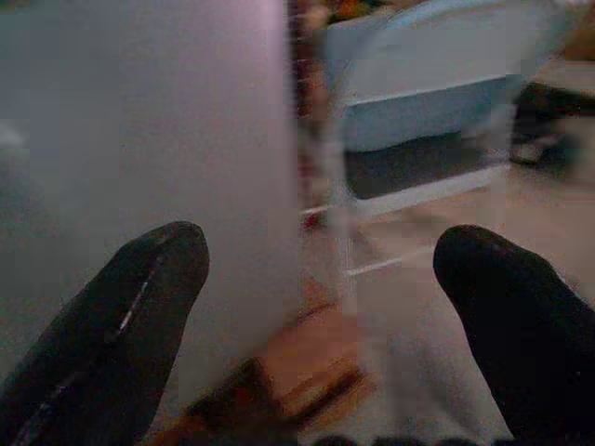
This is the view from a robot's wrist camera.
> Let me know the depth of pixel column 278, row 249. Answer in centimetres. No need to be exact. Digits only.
62
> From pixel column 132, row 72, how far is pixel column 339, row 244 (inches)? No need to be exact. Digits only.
23
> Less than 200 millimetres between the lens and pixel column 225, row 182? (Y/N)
N.
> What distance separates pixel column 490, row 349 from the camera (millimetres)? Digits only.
82
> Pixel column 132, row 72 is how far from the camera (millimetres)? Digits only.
351
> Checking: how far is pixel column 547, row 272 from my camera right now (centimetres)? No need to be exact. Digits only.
7
